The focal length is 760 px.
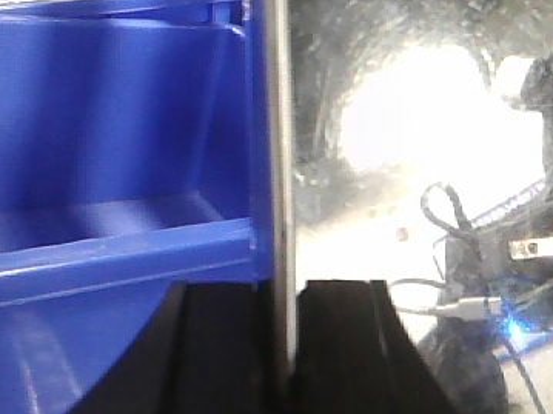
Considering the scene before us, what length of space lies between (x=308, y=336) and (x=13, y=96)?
0.549 metres

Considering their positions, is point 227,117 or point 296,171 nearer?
point 296,171

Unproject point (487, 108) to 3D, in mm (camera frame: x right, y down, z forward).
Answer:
(52, -24, 187)

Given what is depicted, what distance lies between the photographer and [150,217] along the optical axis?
2.155 ft

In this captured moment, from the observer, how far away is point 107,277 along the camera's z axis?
1.132 feet

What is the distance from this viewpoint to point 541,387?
211mm

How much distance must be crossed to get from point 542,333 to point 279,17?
0.417 feet

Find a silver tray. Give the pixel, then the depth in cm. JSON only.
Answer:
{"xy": [482, 83], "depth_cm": 18.6}

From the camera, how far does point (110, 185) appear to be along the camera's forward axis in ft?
2.155

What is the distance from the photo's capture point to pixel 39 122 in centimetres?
61.5

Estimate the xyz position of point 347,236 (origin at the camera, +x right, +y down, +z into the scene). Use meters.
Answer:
(0.016, 0.007, 0.176)

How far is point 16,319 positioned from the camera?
34.8 cm

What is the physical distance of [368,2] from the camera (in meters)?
0.172

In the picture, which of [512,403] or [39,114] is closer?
[512,403]

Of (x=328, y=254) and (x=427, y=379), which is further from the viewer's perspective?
(x=328, y=254)

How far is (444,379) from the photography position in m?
0.197

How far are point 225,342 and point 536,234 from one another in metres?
0.123

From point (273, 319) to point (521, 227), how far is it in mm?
110
